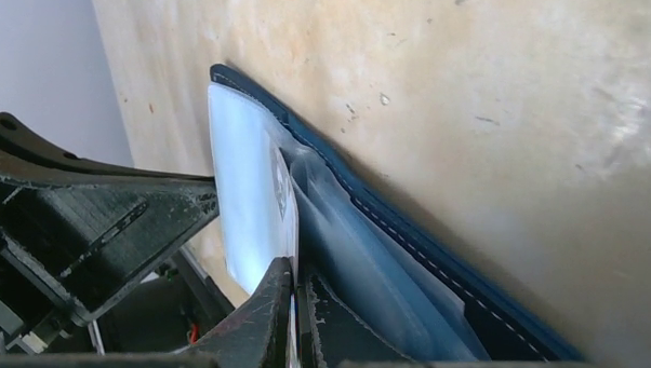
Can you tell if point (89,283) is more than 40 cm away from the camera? no
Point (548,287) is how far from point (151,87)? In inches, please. 12.7
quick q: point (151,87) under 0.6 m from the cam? yes
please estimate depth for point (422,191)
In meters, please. 0.097
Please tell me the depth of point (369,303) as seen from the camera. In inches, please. 4.1
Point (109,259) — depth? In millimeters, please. 204
